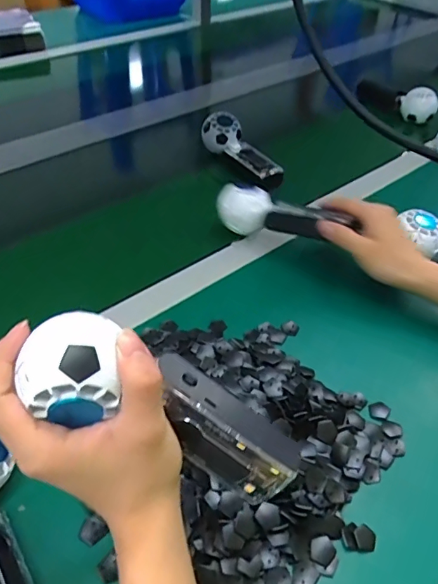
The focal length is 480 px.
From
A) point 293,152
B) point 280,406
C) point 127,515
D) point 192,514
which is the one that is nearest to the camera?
point 127,515

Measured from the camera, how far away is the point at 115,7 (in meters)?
1.40

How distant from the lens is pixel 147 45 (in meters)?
1.59

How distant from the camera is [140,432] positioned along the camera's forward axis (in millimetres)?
248

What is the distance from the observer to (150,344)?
1.611 feet

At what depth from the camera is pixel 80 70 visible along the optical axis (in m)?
1.54

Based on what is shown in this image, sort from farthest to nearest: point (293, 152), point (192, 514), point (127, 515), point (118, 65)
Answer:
1. point (118, 65)
2. point (293, 152)
3. point (192, 514)
4. point (127, 515)

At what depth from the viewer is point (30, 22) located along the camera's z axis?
3.661 ft

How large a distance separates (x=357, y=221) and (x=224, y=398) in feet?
1.04

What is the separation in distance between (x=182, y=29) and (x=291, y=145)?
63.0 cm

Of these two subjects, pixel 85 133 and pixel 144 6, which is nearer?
pixel 85 133

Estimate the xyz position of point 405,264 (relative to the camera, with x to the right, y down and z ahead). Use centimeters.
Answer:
(19.6, -2.9, 50.0)

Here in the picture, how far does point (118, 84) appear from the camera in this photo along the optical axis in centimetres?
142.0

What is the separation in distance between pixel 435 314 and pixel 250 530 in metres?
0.32

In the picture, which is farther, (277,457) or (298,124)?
(298,124)

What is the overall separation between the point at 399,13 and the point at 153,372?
82.58 inches

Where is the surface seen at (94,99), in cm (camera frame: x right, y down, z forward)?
(-41.9, -64.8, 162.2)

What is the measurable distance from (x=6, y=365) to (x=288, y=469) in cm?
16.7

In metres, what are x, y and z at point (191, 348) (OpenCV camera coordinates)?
(-0.027, 0.056, 0.473)

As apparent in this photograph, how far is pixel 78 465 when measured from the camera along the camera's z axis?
0.25 m

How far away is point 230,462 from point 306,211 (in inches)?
13.89

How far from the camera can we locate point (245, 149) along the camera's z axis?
29.72 inches

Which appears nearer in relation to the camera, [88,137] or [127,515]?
[127,515]
